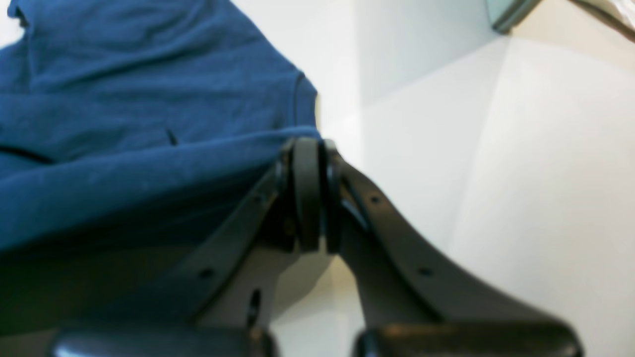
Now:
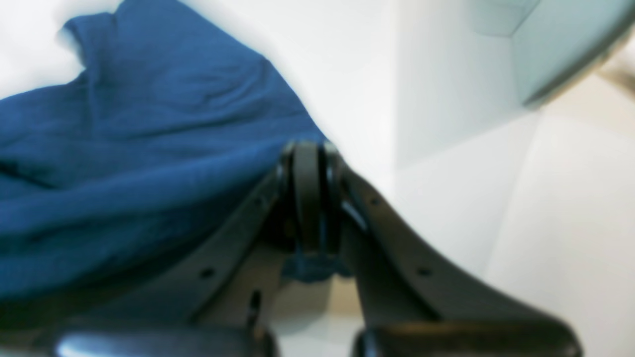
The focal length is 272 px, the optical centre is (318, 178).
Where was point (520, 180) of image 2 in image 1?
[492, 108]
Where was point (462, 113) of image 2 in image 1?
[428, 42]
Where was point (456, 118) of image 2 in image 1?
[422, 47]
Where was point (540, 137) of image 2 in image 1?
[511, 62]
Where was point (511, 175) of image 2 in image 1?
[482, 103]
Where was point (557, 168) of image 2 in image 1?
[530, 93]
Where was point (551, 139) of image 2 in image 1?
[522, 63]
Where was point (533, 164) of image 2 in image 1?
[505, 91]
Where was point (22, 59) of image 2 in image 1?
out of view
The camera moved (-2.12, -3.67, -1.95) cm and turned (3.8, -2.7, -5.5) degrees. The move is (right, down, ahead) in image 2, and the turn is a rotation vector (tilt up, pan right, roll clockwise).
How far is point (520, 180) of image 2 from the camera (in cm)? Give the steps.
Same point in image 1: (492, 108)
Lens distortion: small
Without the rotation = (492, 108) rotated by (-3.8, 2.7, 5.5) degrees = (513, 143)
Shift in y = 143 - 180 = -37 px
Pixels from centre = 143 - 178 = -35 px
Depth = (focal length * move down - pixels from centre * move ahead) / shift = (272 * (-3.67) - (-35) * (-1.95)) / (-37) = (-998.24 - 68.25) / (-37) = -1066.49 / (-37) = 28.8 cm
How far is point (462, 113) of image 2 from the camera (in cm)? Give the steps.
Same point in image 1: (428, 42)
Lens distortion: small
Without the rotation = (428, 42) rotated by (-3.8, 2.7, 5.5) degrees = (451, 73)
Shift in y = 73 - 113 = -40 px
Pixels from centre = 73 - 178 = -105 px
Depth = (focal length * move down - pixels from centre * move ahead) / shift = (272 * (-3.67) - (-105) * (-1.95)) / (-40) = (-998.24 - 204.75) / (-40) = -1202.99 / (-40) = 30.1 cm
